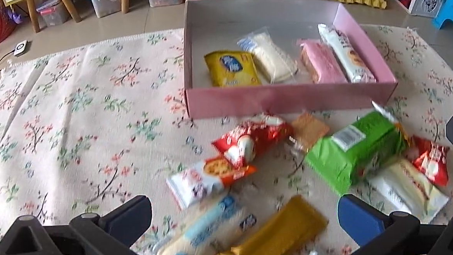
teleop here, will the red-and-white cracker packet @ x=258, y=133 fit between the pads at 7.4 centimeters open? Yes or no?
yes
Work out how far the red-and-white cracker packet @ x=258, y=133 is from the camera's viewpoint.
I'd say 27.0 centimeters.
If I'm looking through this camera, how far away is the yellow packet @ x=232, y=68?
That's 32.7 centimeters.
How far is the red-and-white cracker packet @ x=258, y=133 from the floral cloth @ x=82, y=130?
Around 20.0 centimeters.
